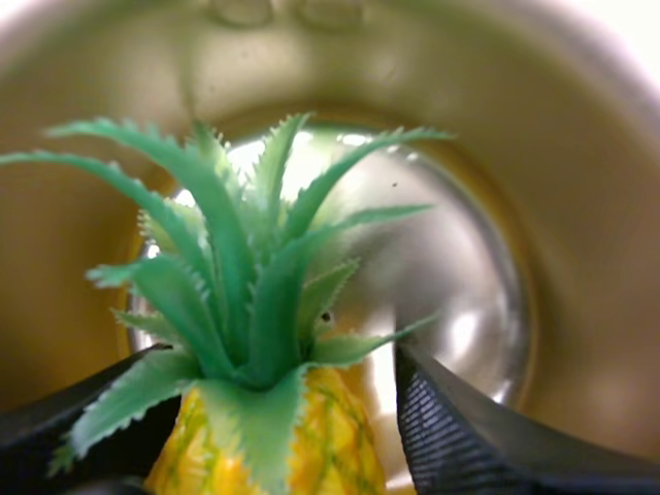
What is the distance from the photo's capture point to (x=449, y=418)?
0.074 metres

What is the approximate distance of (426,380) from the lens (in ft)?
0.297

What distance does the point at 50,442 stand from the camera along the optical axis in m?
0.065

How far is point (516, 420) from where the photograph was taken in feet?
0.227

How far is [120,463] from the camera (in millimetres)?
82

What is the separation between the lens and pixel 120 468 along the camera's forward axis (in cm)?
8.2

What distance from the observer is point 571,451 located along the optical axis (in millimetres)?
57

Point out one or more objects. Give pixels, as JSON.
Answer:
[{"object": "pineapple", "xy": [270, 444]}]
